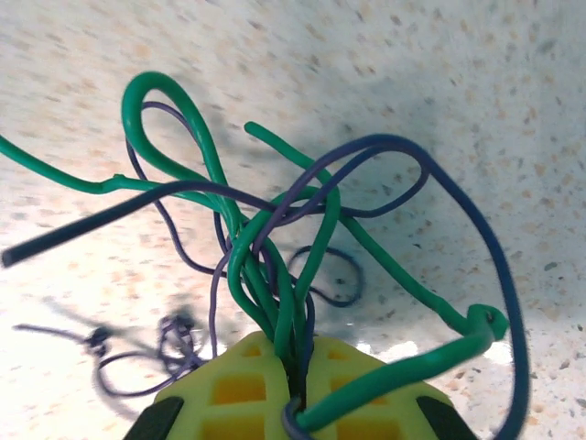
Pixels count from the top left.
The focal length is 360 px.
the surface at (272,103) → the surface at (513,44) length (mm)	67
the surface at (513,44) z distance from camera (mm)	93
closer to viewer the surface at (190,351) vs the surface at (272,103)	surface at (272,103)
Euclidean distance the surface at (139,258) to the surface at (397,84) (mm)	106
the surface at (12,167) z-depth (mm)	138
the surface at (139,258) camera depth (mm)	132
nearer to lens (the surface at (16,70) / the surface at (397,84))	surface at (397,84)
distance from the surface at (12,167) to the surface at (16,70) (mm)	36
